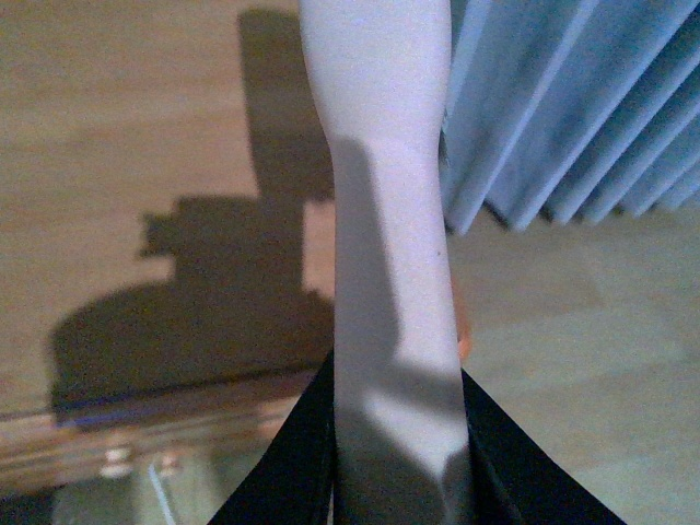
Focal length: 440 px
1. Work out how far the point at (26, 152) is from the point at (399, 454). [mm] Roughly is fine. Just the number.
276
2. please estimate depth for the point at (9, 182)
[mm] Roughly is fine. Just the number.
235
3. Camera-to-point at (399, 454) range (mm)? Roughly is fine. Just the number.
71
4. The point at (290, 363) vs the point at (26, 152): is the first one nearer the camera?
Yes
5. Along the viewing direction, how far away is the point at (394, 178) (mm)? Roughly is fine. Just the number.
88
